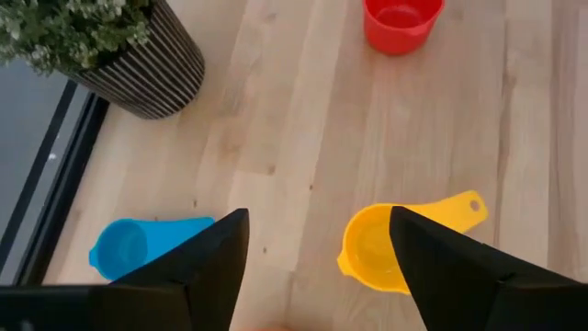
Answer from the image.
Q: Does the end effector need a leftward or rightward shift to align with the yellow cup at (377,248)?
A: right
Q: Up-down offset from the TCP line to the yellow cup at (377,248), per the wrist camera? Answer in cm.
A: down 11.0
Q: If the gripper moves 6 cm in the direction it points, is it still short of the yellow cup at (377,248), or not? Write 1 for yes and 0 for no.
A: 1
